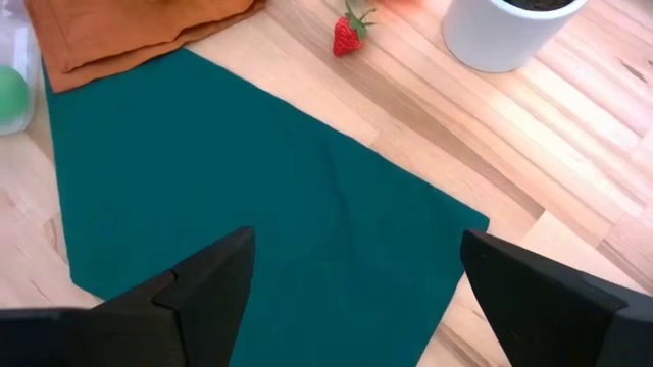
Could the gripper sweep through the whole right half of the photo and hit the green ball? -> No.
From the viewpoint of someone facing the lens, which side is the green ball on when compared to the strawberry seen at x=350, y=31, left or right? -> Right.
